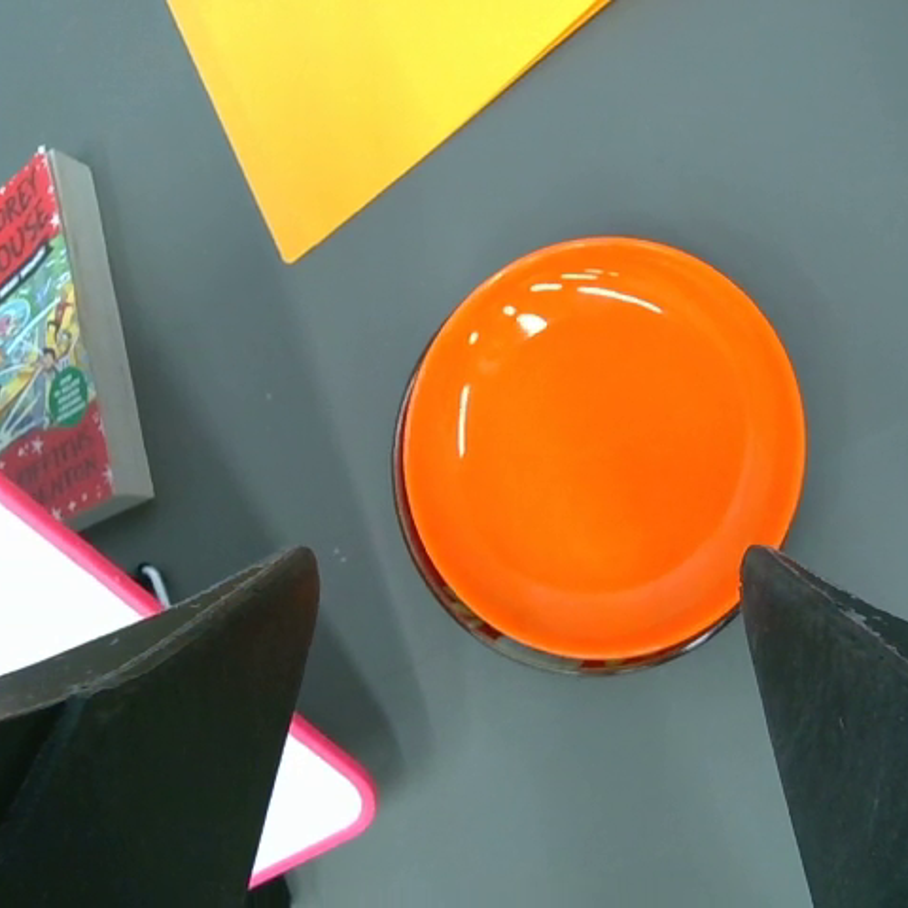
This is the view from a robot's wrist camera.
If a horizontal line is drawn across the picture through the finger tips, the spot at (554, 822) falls below it.
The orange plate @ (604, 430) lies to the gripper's right.
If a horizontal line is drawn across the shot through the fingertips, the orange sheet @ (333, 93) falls above it.
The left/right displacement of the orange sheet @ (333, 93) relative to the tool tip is 3.8 inches left.
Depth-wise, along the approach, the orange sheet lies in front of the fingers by 10.9 inches.
